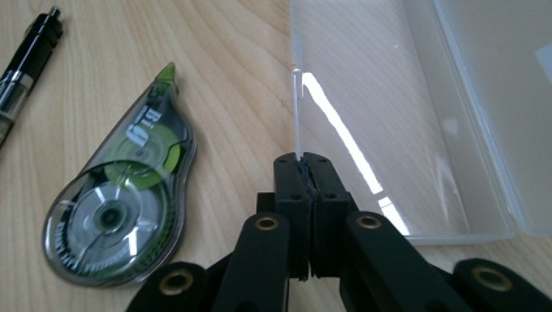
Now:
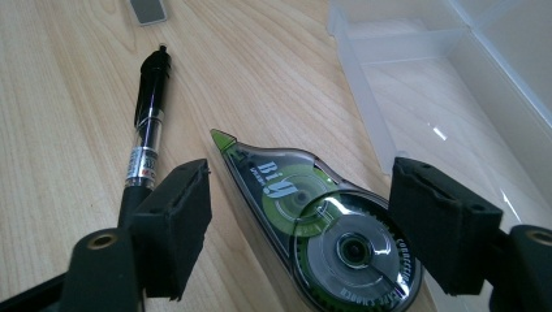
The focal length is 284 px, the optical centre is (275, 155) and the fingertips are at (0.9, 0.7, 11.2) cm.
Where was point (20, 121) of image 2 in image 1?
out of view
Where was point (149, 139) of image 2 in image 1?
[4, 103]
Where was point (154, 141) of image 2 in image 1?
[12, 105]
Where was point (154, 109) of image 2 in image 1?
[20, 73]
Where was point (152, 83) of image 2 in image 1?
[28, 47]
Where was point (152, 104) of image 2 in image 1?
[20, 68]
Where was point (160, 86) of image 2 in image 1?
[35, 50]
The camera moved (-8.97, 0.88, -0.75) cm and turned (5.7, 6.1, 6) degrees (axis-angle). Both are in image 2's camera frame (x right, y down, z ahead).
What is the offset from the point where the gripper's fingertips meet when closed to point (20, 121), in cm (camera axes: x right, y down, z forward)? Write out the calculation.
Match in image 1: out of view, so can't triangulate
Depth ≈ 14.7 cm
Right of the camera ≈ -13.4 cm
Down from the camera ≈ -1.8 cm
From the fingertips = (right, down, depth) − fingertips = (-13.4, -1.8, 14.7) − (0.9, 0.7, 11.2) = (-14.3, -2.5, 3.5) cm
Between the fingers? no
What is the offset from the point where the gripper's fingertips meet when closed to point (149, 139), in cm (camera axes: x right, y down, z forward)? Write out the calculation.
Match in image 1: (4, 103)
Lens distortion: small
Without the rotation = (4, 103) rotated by (-5.7, -6.1, -6) degrees = (-61, 161)
Disparity in x = -61 − 149 = -210 px
Pixels from centre = -61 − 275 = -336 px
Depth = (focal length × move right − pixels from centre × move ahead) ÷ disparity = (284 × (-8.97) − (-336) × (-0.75)) ÷ (-210) = (-2547.48 − 252) ÷ (-210) = -2799.48 ÷ (-210) = 13.3 cm
Right of the camera = (x − centre x) × depth ÷ focal length = (149 − 275) × 13.3 ÷ 284 = -5.9 cm
Down from the camera = (y − centre y) × depth ÷ focal length = (139 − 155) × 13.3 ÷ 284 = -0.7 cm
From the fingertips = (right, down, depth) − fingertips = (-5.9, -0.7, 13.3) − (0.9, 0.7, 11.2) = (-6.8, -1.4, 2.1) cm
Between the fingers? no
